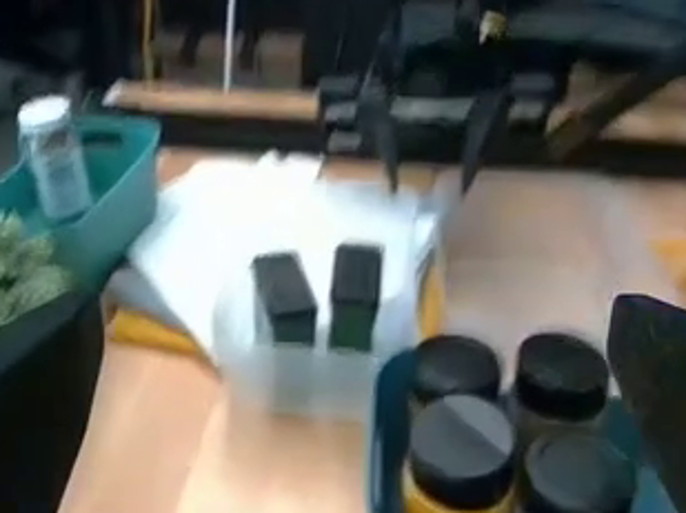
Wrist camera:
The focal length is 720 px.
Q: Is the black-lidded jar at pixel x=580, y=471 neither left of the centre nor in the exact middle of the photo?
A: yes
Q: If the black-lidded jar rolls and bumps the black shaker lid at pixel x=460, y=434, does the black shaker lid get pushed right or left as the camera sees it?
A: left
